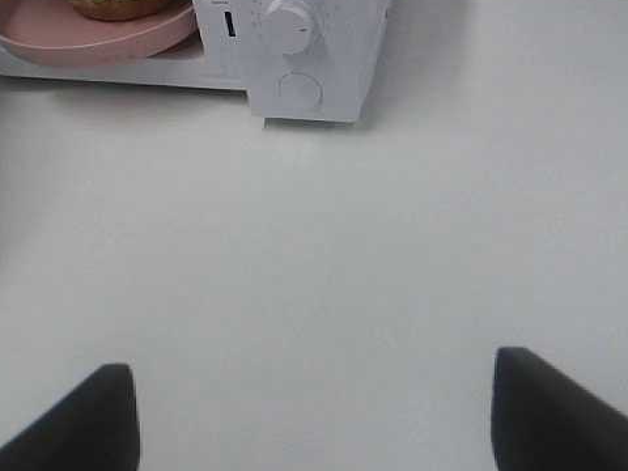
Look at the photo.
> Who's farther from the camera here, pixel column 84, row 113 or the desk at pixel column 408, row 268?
pixel column 84, row 113
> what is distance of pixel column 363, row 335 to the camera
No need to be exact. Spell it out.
seventeen inches
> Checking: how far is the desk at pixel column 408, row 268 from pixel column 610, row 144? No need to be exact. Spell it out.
eight inches
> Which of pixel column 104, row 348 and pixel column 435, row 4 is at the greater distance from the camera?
pixel column 435, row 4
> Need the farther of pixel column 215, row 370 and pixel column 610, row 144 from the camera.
pixel column 610, row 144
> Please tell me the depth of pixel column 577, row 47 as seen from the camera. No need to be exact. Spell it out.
twenty-four inches
